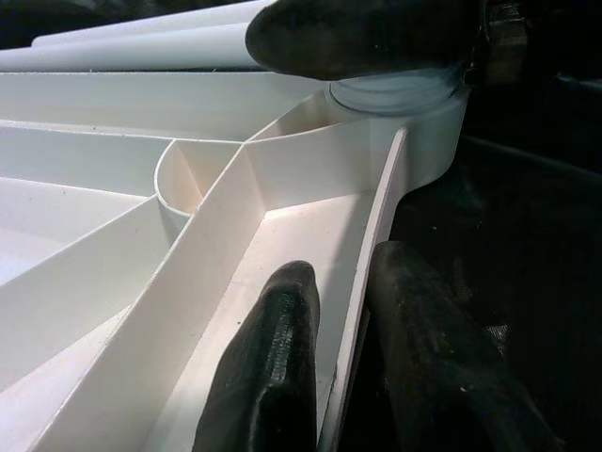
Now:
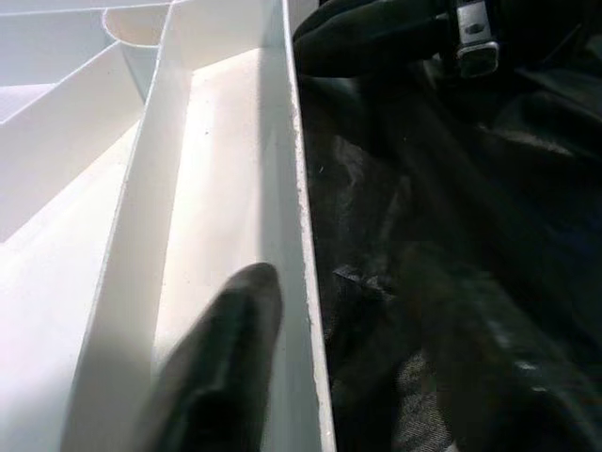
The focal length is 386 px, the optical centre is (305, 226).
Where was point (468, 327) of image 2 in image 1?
on the gripper
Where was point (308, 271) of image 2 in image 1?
moved
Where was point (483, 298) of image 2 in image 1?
on the gripper
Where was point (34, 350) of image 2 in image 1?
out of view
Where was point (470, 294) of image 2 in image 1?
on the gripper
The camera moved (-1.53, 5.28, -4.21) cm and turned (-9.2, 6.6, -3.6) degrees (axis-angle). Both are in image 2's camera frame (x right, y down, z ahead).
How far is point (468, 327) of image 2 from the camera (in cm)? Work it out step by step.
Same point in image 1: it moves with the camera, so can't triangulate
Depth ≈ 6.7 cm
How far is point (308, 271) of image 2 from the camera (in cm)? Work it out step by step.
Same point in image 1: it moved, so can't triangulate
Depth ≈ 8.4 cm
